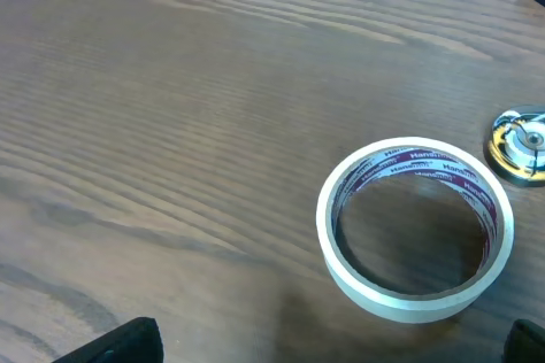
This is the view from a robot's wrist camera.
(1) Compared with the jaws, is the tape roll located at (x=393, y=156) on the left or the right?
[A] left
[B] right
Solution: B
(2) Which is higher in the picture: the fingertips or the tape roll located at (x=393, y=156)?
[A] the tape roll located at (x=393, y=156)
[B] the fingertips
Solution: A
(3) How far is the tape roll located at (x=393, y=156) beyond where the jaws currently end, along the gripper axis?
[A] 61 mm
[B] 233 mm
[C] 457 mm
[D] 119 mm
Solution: D
